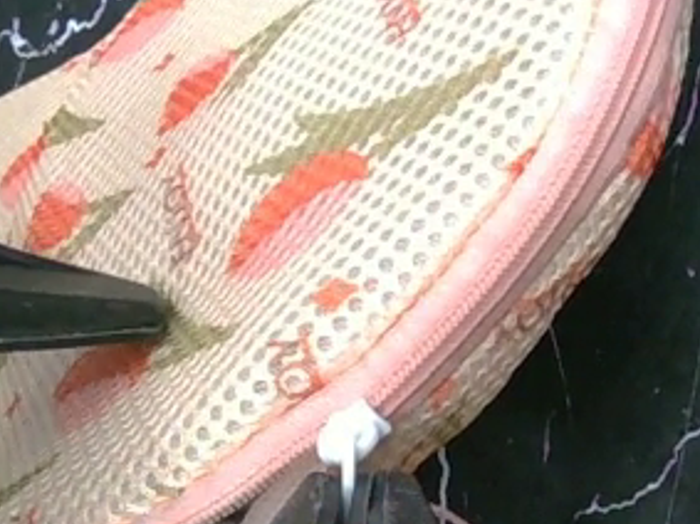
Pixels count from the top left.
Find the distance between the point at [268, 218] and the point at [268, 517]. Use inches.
It comes to 2.5 inches.
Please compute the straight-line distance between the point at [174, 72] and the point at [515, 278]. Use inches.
Roughly 3.9 inches in a straight line.
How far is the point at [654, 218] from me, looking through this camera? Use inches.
Depth: 8.9 inches.
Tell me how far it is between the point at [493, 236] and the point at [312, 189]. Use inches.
1.4 inches or so.
